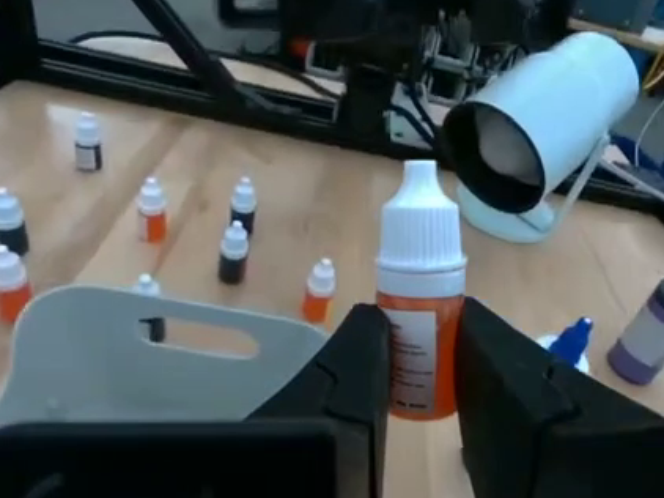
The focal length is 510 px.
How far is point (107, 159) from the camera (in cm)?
44.0
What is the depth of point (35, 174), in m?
0.403
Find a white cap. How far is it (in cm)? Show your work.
Position in the image: (7, 216)
Edges: (6, 189), (6, 229)
Span in the image = 229 - 189 = 40 px
Physical span: about 2.4 cm
Depth = focal length * physical span / span in the image = 510 * 2.4 / 40 = 30.6 cm
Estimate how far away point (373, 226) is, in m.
0.448
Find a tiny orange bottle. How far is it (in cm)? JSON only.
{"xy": [7, 268], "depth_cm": 27.9}
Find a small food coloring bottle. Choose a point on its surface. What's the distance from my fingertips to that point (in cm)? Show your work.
Where the fingertips would meet: at (417, 316), depth: about 10.9 cm
Small food coloring bottle: at (153, 226), depth: about 36.5 cm
Ahead = object depth - fingertip depth = 36.5 - 10.9 = 25.6 cm
Right of the fingertips: about -16.4 cm
Down from the fingertips: about -2.1 cm
Distance = sqrt(ahead^2 + right^2 + down^2) = sqrt(25.6^2 + (-16.4)^2 + (-2.1)^2) = 30.5 cm
